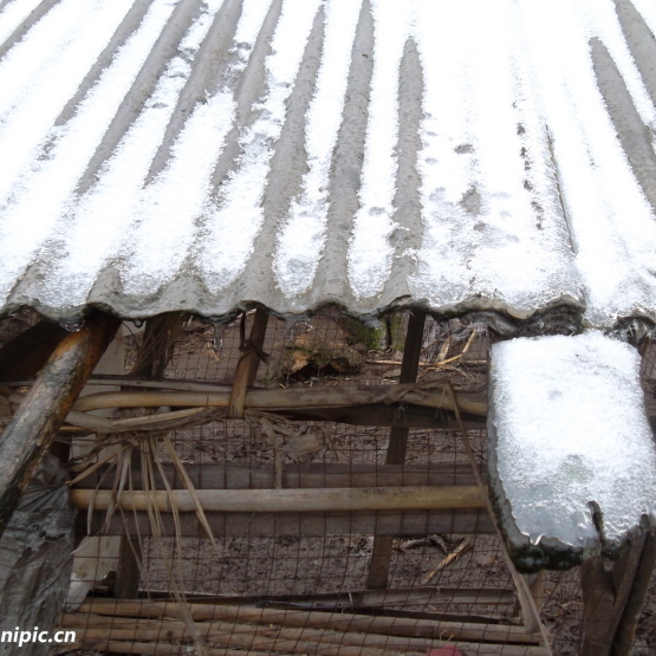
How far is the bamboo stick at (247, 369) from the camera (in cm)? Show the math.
Endpoints: (265, 311), (231, 418)
Real span: about 29.5 cm
Span in pixels = sqrt((265 - 231)^2 + (418 - 311)^2) = 112 px
Focal length: about 760 px
Depth = focal length * real span / span in pixels = 760 * 29.5 / 112 = 200.2 cm
